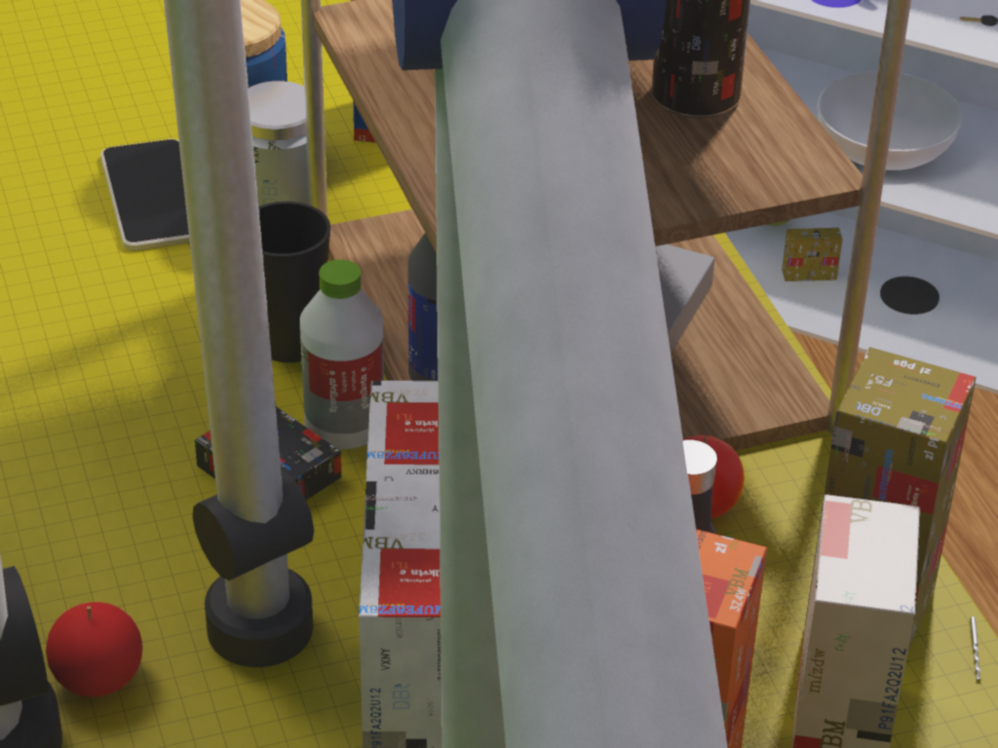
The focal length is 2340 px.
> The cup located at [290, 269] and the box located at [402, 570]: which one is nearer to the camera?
box
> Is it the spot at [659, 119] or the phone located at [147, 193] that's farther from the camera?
phone located at [147, 193]
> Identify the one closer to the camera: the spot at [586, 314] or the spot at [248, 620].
spot at [586, 314]
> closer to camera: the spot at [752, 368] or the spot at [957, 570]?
spot at [752, 368]
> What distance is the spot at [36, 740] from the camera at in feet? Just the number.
4.9
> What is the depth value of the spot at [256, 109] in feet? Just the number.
6.3
